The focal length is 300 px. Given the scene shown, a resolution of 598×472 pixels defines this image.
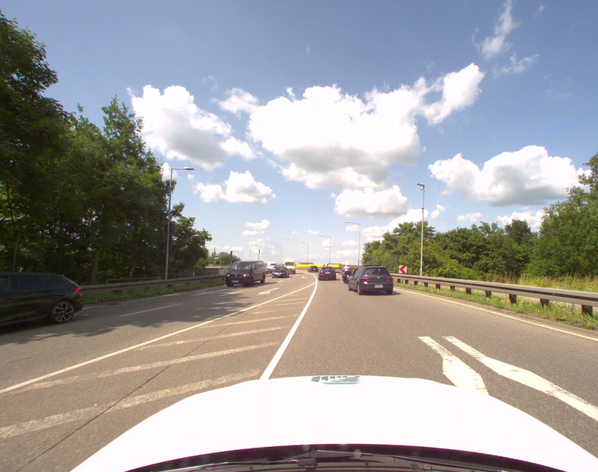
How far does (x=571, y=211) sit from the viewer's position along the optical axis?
122 feet

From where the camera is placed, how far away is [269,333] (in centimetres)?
661

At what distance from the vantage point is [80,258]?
807 inches

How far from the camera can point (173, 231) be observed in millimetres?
23340

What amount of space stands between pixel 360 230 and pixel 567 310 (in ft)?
143

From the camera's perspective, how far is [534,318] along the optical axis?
710 cm

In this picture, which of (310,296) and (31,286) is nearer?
(31,286)

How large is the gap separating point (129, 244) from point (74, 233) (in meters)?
2.98

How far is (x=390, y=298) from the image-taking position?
12565 millimetres

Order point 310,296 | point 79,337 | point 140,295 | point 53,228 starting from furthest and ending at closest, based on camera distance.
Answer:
point 53,228 → point 140,295 → point 310,296 → point 79,337

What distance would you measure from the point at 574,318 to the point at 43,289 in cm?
1338

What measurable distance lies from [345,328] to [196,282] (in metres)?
17.4

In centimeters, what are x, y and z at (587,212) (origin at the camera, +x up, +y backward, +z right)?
(321, -3652, 3900)

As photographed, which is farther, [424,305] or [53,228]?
[53,228]

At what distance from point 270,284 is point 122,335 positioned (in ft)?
57.5

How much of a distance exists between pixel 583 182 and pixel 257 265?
61.8 meters

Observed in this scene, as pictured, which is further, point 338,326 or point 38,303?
point 38,303

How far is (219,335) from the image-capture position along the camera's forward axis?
263 inches

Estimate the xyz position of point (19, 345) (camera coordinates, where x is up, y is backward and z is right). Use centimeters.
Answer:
(-221, -652, -556)

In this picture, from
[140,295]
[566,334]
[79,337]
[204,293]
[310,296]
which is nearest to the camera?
[566,334]

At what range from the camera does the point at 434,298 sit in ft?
40.1

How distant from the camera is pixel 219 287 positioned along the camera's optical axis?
22.7m

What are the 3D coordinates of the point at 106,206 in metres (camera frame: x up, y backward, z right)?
(1.48, -17.63, -10.24)
